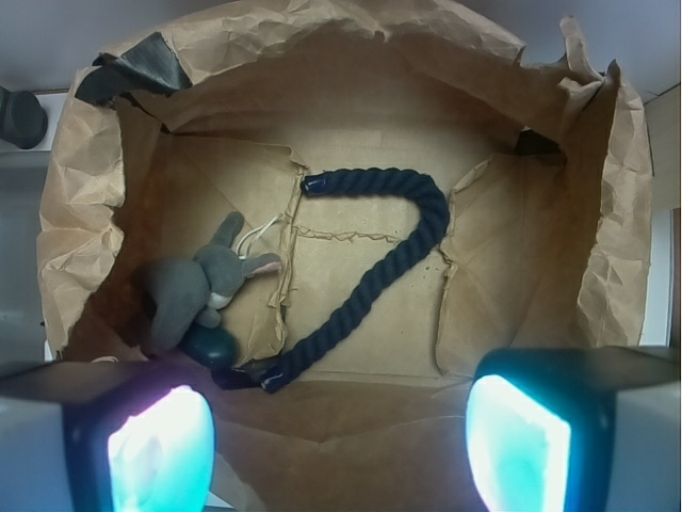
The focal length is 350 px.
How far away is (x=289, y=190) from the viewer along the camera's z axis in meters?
0.235

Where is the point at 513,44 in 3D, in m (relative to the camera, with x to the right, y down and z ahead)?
(0.077, -0.088, 0.134)

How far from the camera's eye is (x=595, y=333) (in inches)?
5.18

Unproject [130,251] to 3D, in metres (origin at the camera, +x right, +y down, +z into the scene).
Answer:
(-0.120, -0.006, 0.215)

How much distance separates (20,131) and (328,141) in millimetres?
227

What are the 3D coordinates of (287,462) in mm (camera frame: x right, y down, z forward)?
(-16, 89, 153)

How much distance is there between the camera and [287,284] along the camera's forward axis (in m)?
0.230

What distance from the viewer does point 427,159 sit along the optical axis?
23.5cm

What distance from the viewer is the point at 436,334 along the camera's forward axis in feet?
0.772

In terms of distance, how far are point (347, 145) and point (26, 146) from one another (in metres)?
0.249

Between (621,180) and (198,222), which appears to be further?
(198,222)

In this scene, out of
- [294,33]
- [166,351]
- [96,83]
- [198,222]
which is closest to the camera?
[96,83]

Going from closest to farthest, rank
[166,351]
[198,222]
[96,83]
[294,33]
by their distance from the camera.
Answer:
[96,83], [294,33], [166,351], [198,222]

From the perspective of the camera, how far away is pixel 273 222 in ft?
0.768

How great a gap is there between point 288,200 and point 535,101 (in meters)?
0.149

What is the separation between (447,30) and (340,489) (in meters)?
0.195

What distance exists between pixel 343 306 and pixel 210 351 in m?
0.087

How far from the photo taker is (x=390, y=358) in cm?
23.6

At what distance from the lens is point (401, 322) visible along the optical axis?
0.236 meters

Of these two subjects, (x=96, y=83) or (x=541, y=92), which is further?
(x=541, y=92)

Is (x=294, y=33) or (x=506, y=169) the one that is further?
(x=506, y=169)

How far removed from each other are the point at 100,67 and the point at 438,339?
0.744ft

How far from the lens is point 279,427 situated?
0.577 feet
